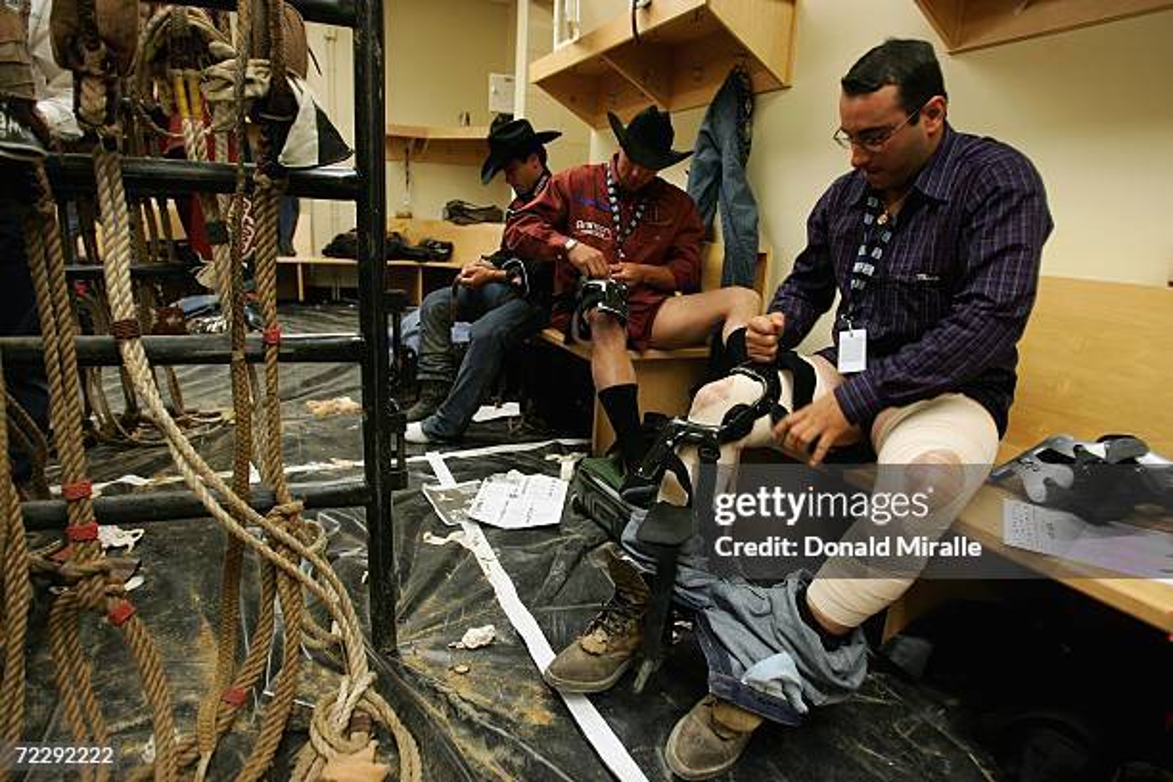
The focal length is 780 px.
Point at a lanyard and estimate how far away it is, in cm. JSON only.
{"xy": [869, 253], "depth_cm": 158.4}
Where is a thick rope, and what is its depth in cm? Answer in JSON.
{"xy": [83, 503], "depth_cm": 107.6}
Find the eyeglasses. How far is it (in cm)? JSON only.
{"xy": [873, 135], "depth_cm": 143.2}
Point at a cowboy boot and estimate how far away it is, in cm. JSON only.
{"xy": [606, 635], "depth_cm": 141.2}
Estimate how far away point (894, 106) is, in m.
1.398
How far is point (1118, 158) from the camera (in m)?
1.680
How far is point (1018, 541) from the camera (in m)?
1.294
